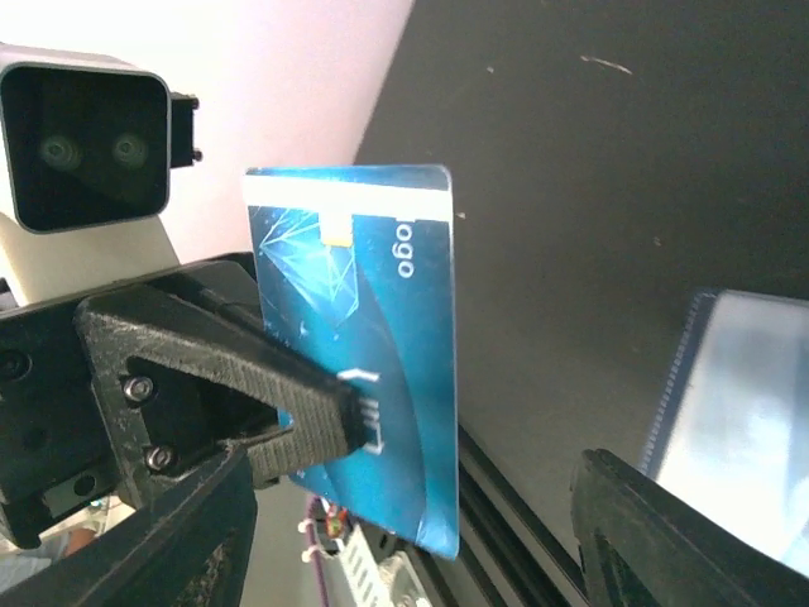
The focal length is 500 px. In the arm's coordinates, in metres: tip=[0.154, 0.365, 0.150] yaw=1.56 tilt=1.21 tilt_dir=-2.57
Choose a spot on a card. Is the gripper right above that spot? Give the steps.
Card: pixel (381, 318)
Going straight down, the gripper lands at: (451, 480)
Offset right in the picture ≈ 0.005 m (as if seen from straight overhead; perspective puts the point's pixel left of the landing spot)
Offset up in the picture ≈ 0.029 m
Picture right, in the arm's axes = (cos(yaw), sin(yaw)) = (cos(1.56), sin(1.56)) = (0.011, 1.000)
Picture up, in the arm's axes = (-sin(yaw), cos(yaw)) = (-1.000, 0.011)
Move = offset right × picture right + offset up × picture up = 0.005 × (0.011, 1.000) + 0.029 × (-1.000, 0.011) = (-0.029, 0.005) m
Target = tip + move = (0.154, 0.365) + (-0.029, 0.005) = (0.125, 0.370) m
Length of the move = √((-0.029)² + 0.005²) = 0.029 m
Lined up (within 0.02 m)? 0.029 ≥ 0.02, so no
